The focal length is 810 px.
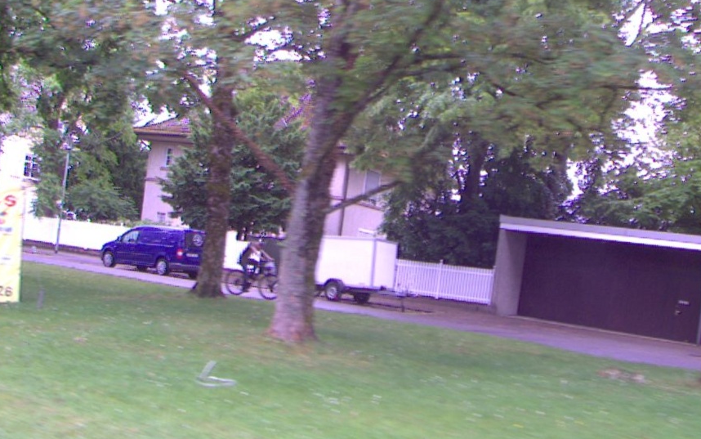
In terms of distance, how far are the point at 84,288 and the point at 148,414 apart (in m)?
12.3

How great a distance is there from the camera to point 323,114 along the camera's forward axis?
37.8 ft

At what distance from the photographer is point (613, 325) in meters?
27.6

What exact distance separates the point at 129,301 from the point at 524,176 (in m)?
18.2

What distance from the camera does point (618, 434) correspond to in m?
7.23

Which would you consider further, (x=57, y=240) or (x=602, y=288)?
(x=57, y=240)

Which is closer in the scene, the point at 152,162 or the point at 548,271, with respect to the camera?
the point at 548,271

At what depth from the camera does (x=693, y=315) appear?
26.0 m

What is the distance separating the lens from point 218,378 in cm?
854

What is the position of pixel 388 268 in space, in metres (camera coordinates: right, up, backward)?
(1.27, -1.55, -26.43)

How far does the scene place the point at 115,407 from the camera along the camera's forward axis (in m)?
6.84

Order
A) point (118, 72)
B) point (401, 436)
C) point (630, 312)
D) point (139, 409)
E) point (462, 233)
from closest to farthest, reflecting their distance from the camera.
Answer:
point (401, 436) → point (139, 409) → point (118, 72) → point (630, 312) → point (462, 233)

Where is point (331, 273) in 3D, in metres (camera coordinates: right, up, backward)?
(-0.57, -1.73, -26.78)

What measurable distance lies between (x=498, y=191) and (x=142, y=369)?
24.0 meters

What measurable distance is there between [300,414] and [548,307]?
76.7 feet

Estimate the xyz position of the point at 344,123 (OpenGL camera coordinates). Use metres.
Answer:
(-0.05, 1.36, -12.47)

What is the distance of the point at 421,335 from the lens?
49.2 feet

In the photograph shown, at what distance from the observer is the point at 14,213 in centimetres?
1377

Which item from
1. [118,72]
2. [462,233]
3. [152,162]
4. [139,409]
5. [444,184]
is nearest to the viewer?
[139,409]

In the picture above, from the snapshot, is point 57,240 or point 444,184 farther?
point 57,240

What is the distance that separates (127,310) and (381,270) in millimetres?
12831

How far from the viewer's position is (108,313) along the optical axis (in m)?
13.6

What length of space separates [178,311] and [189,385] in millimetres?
7001
